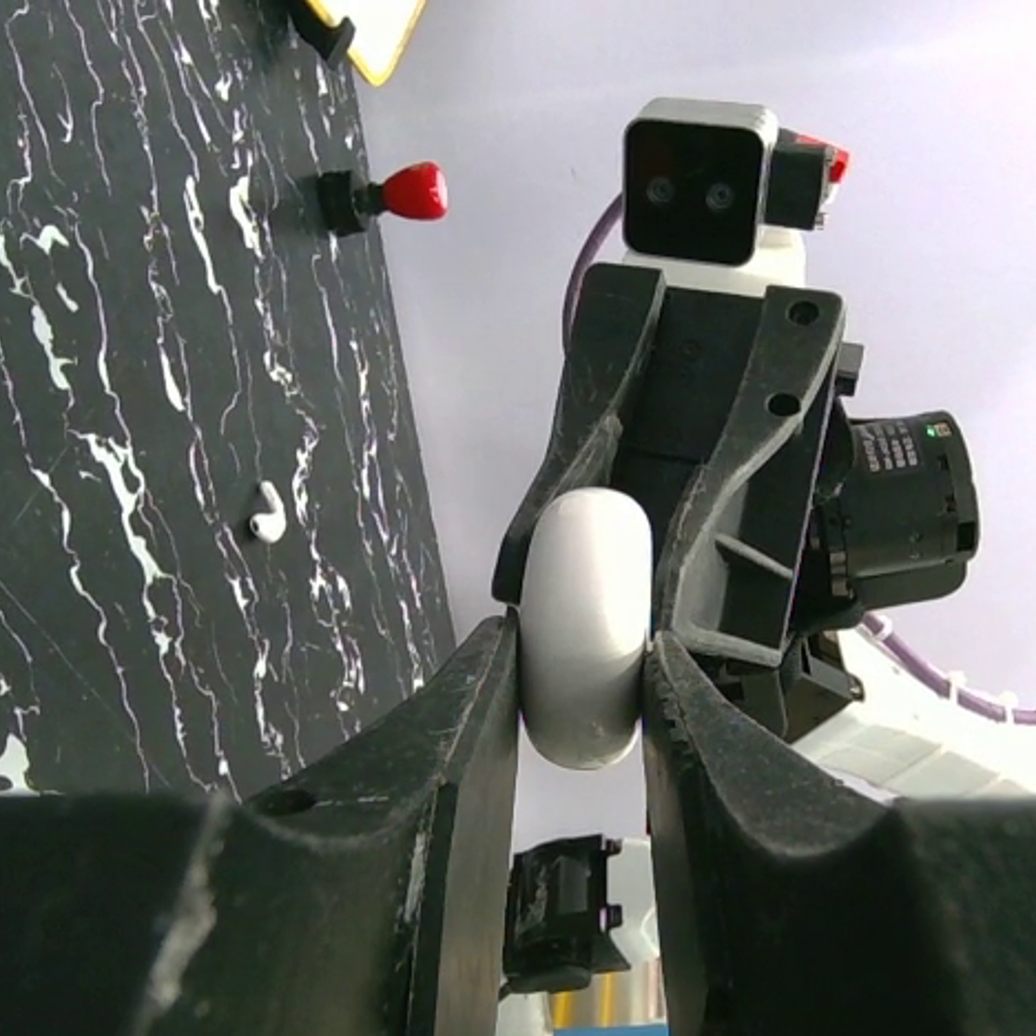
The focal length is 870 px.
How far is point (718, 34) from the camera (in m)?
0.650
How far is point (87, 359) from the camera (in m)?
0.313
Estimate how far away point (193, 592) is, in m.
0.368
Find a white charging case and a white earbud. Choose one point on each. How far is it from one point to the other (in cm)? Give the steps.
White charging case: at (587, 601), depth: about 13.5 cm
White earbud: at (268, 516), depth: about 42.7 cm
Gap across the image: about 15.9 cm
Depth gap = 42.7 - 13.5 = 29.2 cm
Distance = sqrt(gap across the image^2 + depth gap^2) = sqrt(15.9^2 + 29.2^2) = 33.2 cm
